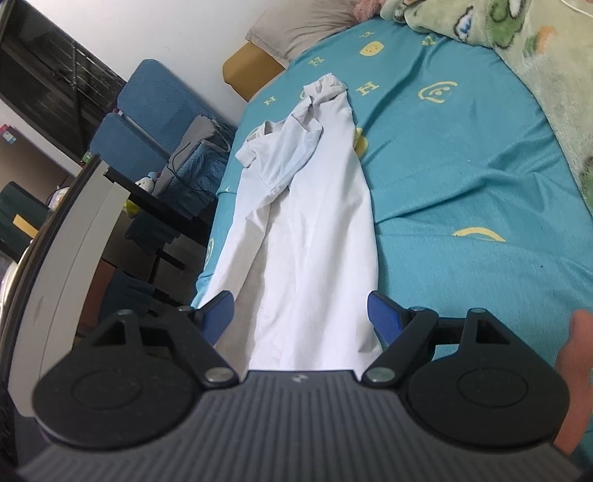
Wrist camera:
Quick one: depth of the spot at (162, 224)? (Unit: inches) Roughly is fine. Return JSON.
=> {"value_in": 50}
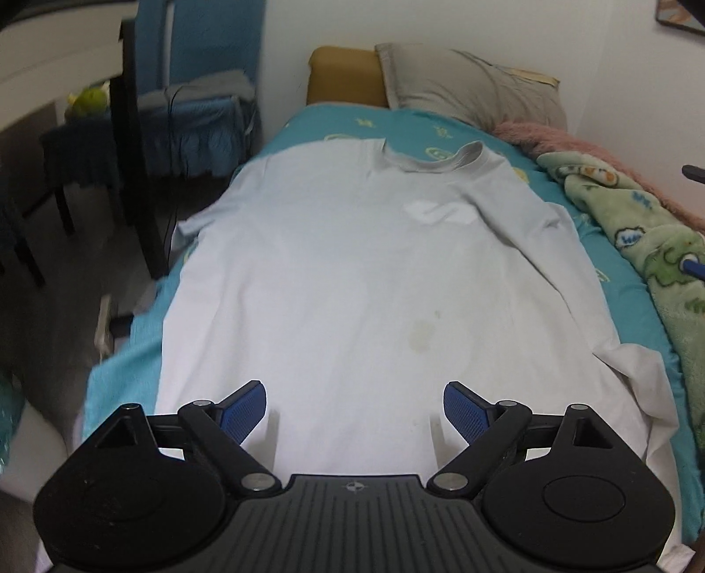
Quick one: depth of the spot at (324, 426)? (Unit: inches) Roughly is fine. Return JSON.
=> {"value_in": 7}
